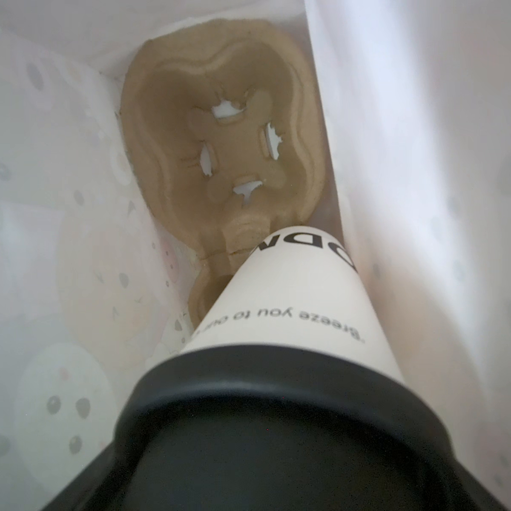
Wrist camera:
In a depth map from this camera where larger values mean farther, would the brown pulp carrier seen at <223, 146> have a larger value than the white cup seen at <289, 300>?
yes
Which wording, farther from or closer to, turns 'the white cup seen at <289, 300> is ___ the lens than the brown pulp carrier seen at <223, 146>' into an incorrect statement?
farther from
